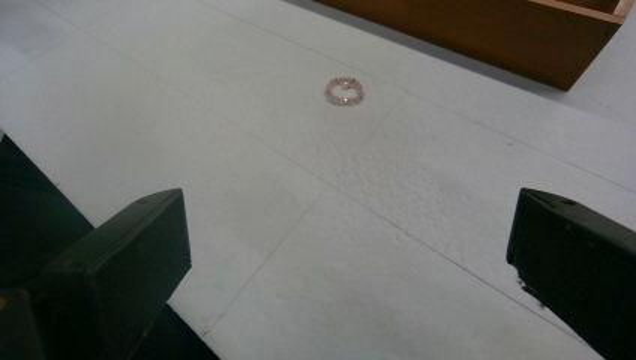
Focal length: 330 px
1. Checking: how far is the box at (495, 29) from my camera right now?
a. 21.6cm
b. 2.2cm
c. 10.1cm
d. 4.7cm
a.
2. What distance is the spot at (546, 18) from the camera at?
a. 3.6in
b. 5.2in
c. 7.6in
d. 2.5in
c.
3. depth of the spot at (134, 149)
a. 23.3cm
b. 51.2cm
a.
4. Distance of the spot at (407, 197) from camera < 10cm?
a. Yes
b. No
b.
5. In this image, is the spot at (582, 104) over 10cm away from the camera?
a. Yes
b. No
a.
